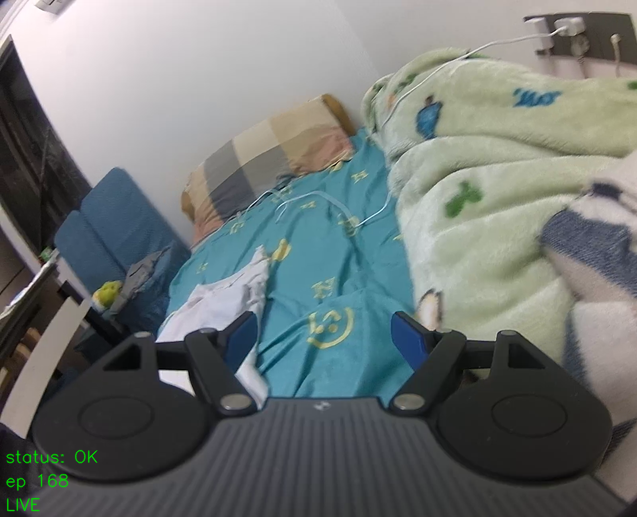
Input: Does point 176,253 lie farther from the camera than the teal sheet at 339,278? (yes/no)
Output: yes
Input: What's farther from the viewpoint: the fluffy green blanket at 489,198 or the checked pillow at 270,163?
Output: the checked pillow
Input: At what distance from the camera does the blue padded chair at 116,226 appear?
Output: 128.3cm
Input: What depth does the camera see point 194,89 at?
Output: 114.1cm
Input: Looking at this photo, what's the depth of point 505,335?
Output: 8.0cm
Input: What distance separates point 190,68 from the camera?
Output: 109.1cm
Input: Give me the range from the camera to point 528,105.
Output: 21.0cm
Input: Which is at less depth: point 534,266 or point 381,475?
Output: point 381,475
